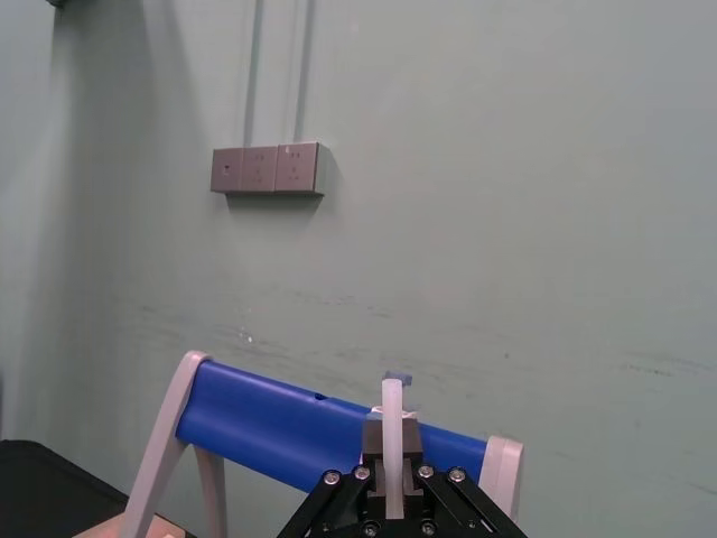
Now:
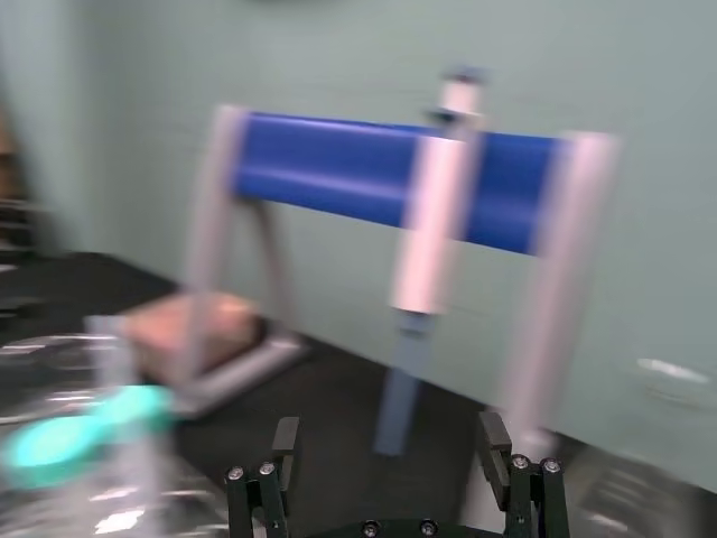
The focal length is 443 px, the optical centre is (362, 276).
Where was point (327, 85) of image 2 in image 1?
[290, 291]
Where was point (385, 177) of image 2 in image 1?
[323, 450]
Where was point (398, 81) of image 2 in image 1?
[353, 296]
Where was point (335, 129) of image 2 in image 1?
[281, 394]
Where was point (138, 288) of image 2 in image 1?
[61, 496]
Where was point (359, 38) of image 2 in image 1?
[320, 256]
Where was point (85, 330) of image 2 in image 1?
out of view
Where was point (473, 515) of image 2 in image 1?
out of view
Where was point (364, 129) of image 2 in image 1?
[307, 400]
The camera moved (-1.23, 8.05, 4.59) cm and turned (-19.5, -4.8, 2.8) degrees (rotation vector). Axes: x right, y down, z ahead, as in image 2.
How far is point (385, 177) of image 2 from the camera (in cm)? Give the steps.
In image 1: (323, 450)
Lens distortion: small
Corrected for the turn = (323, 450) rotated by (19.5, 4.8, -2.8) degrees = (366, 291)
Disparity in y = 291 - 177 = 114 px
Pixels from centre = 291 - 276 = 15 px
Depth = (focal length * move down - pixels from centre * move ahead) / disparity = (443 * 8.05 - 15 * 4.59) / 114 = (3566.15 - 68.85) / 114 = 3497.3 / 114 = 30.7 cm
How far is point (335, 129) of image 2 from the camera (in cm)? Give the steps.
In image 1: (281, 394)
Lens distortion: small
Corrected for the turn = (281, 394) rotated by (19.5, 4.8, -2.8) degrees = (323, 243)
Disparity in y = 243 - 129 = 114 px
Pixels from centre = 243 - 276 = -33 px
Depth = (focal length * move down - pixels from centre * move ahead) / disparity = (443 * 8.05 - (-33) * 4.59) / 114 = (3566.15 - (-151.47)) / 114 = 3717.62 / 114 = 32.6 cm
